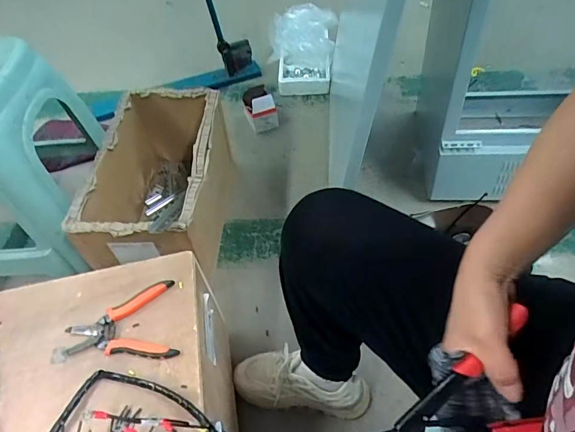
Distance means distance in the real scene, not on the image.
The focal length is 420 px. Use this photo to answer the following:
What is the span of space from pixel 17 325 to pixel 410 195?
0.907 metres

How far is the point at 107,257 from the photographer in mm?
861

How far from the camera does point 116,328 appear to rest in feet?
1.983

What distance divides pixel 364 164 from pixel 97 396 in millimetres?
900

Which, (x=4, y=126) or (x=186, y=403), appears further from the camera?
(x=4, y=126)

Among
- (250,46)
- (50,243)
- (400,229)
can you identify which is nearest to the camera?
(400,229)

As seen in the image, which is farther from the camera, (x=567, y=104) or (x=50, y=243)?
(x=50, y=243)

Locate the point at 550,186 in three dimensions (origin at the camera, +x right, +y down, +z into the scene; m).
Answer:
(0.236, -0.026, 0.382)

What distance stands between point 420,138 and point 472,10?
1.820 feet

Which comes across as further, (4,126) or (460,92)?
(460,92)

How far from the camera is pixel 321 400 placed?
75.7cm

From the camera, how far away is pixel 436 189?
1058mm

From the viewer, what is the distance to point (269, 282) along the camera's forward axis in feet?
3.190

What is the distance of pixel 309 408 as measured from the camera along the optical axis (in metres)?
0.794

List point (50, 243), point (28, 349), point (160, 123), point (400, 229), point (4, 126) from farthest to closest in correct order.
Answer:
point (160, 123), point (50, 243), point (4, 126), point (28, 349), point (400, 229)

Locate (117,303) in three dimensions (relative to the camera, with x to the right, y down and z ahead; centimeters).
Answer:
(-25.8, 13.4, 64.3)

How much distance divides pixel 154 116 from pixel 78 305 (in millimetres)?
590

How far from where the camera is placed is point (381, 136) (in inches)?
48.63

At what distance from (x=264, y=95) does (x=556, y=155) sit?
101.7cm

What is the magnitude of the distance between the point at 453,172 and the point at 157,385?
0.801 m

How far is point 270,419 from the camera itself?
2.561 feet

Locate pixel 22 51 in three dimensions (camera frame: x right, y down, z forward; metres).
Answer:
(-0.504, -0.312, 0.804)

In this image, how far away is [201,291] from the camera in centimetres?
69.5
